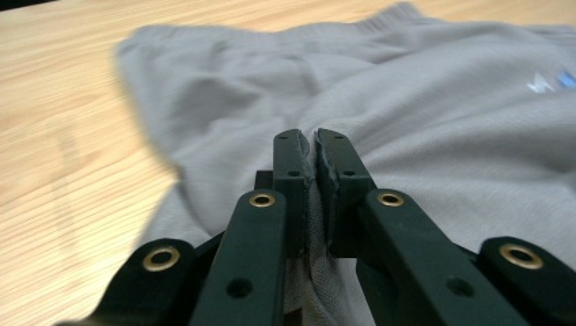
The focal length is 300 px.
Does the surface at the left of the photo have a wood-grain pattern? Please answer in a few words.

Yes, it does.

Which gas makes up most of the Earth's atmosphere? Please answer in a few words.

Nitrogen gas

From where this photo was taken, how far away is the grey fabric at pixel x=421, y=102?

That's 201 millimetres.

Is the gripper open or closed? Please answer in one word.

Closed

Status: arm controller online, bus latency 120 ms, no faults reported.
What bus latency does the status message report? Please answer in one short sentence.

The reported bus latency is 120 ms.

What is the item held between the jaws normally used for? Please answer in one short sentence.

It appears to be a garment, which is normally worn as clothing.

